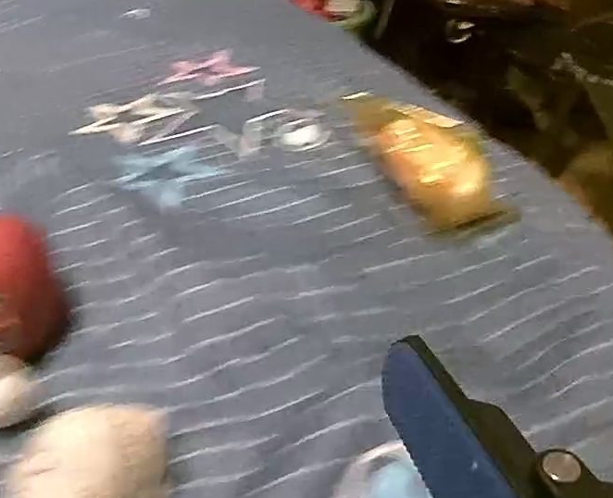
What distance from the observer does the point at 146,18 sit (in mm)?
580

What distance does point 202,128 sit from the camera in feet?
1.256

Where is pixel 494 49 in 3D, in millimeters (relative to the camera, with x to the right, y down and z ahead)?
(477, -457, 1265)

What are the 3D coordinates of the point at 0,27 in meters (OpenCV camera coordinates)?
(-0.367, -0.274, 0.584)

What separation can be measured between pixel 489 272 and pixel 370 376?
0.094 meters

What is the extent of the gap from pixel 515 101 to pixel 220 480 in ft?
4.820

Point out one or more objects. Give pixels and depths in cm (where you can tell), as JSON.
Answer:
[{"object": "small clear lid", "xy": [388, 497]}, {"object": "crumpled grey paper ball", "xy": [92, 488], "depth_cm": 15.2}, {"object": "gold wrapper", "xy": [430, 159], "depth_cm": 30.1}]

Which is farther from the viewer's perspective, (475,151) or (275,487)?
(475,151)

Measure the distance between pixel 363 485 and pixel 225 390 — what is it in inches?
2.72

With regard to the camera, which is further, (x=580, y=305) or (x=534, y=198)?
(x=534, y=198)

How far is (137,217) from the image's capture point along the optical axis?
0.986 ft

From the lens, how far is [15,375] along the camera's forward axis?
193 mm

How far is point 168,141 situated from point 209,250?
0.123m

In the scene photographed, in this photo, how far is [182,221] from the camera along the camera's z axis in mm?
301

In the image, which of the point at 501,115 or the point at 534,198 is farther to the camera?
the point at 501,115

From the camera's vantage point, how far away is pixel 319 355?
0.754 feet

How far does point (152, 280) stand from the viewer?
0.867 ft

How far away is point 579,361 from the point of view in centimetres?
23.2
